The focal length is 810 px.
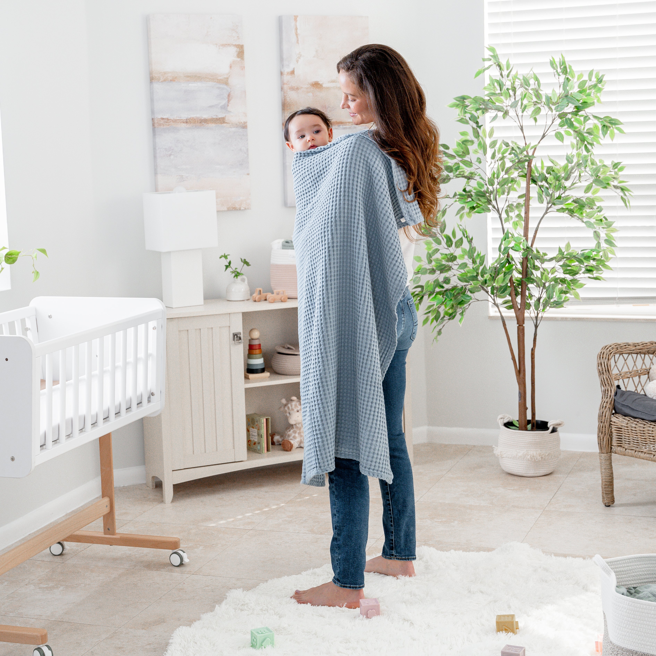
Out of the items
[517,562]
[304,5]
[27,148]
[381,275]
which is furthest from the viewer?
[304,5]

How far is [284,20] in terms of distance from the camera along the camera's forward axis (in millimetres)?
3385

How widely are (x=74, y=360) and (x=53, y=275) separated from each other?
1064mm

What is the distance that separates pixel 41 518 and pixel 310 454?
1.39 meters

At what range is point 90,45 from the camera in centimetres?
317

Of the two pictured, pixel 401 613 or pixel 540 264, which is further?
pixel 540 264

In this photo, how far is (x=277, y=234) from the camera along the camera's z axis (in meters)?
3.53

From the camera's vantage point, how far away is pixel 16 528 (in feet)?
9.05

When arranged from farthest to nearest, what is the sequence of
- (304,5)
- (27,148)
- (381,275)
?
1. (304,5)
2. (27,148)
3. (381,275)

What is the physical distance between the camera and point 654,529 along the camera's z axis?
8.78 ft

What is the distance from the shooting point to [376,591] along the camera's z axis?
87.0 inches

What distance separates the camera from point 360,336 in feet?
6.37

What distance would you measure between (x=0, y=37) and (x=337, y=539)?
196cm

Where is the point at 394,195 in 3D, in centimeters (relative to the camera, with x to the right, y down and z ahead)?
(16, -32, 200)

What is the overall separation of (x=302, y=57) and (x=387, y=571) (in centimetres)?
216

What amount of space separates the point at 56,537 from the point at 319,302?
3.50ft

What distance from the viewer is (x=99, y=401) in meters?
2.14

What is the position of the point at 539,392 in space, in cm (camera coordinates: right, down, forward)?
(96, 30, 369)

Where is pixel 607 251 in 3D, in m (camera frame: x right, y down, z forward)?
(1.07, -0.29, 3.09)

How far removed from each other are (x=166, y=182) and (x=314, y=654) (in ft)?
6.67

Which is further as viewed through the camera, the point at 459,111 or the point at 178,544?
the point at 459,111

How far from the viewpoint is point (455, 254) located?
144 inches

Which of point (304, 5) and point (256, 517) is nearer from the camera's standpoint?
point (256, 517)
